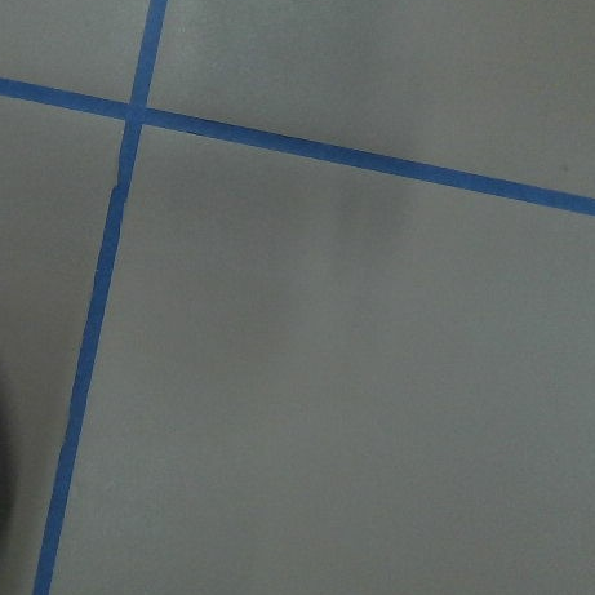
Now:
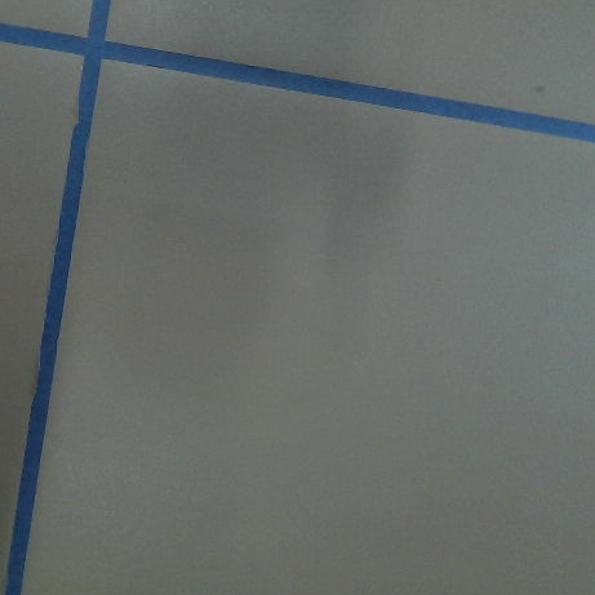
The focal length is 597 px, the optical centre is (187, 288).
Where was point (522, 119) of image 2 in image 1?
[545, 196]
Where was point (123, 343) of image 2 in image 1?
[150, 398]
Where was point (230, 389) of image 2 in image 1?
[252, 446]
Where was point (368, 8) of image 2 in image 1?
[399, 85]
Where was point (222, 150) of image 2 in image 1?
[254, 215]
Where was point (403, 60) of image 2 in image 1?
[431, 135]
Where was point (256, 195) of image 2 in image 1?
[285, 259]
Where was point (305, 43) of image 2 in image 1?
[337, 116]
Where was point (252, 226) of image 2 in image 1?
[280, 289]
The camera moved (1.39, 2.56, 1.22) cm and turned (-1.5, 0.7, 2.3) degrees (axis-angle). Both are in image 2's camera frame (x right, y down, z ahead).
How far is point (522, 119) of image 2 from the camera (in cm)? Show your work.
In image 1: (545, 196)
Lens distortion: small
Without the rotation = (545, 196) rotated by (1.5, -0.7, -2.3) degrees = (533, 167)
Disparity in y = 167 − 119 = 48 px
Pixels from centre = 167 − 288 = -121 px
Depth = (focal length × move down − pixels from centre × move ahead) ÷ disparity = (597 × 2.56 − (-121) × 1.22) ÷ 48 = (1528.32 − (-147.62)) ÷ 48 = 1675.94 ÷ 48 = 34.9 cm
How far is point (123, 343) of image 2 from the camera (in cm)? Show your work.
In image 1: (150, 398)
Lens distortion: small
Without the rotation = (150, 398) rotated by (1.5, -0.7, -2.3) degrees = (147, 384)
Disparity in y = 384 − 343 = 41 px
Pixels from centre = 384 − 288 = 96 px
Depth = (focal length × move down − pixels from centre × move ahead) ÷ disparity = (597 × 2.56 − 96 × 1.22) ÷ 41 = (1528.32 − 117.12) ÷ 41 = 1411.2 ÷ 41 = 34.4 cm
